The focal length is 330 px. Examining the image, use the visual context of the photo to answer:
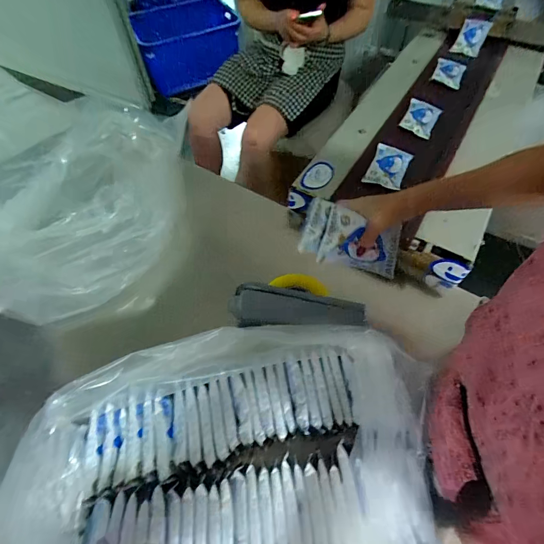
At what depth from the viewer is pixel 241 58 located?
1.11 metres

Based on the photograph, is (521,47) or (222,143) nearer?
(521,47)

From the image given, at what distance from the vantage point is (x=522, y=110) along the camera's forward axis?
1.11 m

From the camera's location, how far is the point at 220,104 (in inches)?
39.96

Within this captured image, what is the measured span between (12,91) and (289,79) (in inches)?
34.12

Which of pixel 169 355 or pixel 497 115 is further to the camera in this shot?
pixel 497 115

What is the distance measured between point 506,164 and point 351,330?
31.9cm

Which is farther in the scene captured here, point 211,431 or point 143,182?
point 143,182

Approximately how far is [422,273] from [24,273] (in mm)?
835

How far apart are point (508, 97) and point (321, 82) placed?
0.62 metres

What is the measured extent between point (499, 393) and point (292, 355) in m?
0.30

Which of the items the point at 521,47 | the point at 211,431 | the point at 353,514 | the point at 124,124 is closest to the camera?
the point at 353,514

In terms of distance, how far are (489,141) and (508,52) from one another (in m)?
0.26

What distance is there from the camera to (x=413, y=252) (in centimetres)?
67.9

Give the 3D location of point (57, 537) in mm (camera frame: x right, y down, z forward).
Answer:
(-275, 340, 423)

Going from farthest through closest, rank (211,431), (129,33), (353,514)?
(129,33) > (211,431) > (353,514)

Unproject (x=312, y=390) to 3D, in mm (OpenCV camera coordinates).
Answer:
(64, 188, 525)

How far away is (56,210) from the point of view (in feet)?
2.55

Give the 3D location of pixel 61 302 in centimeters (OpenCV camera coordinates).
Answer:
(-41.3, 5.9, 64.6)

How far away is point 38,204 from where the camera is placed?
0.76 metres

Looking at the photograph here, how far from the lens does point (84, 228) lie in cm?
64.7

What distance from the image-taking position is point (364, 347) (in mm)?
513

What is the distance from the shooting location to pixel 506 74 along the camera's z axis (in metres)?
1.05
